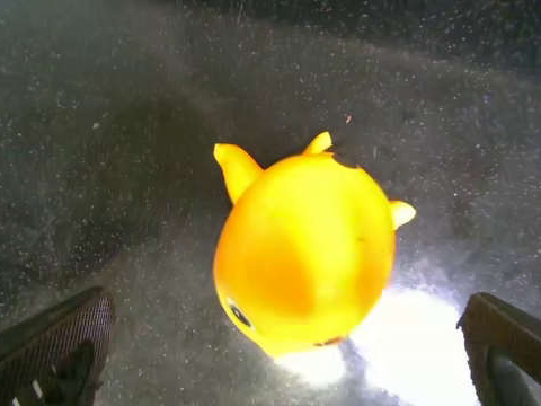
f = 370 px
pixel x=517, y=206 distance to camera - 23.1 centimetres.
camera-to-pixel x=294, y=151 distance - 23.7 centimetres.
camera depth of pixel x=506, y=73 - 23.3 centimetres.
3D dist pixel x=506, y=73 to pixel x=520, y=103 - 2.1 centimetres.
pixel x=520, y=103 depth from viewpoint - 23.2 centimetres.
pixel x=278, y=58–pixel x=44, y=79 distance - 16.0 centimetres.
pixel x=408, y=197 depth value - 23.4 centimetres.
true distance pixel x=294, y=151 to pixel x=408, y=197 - 7.8 centimetres.
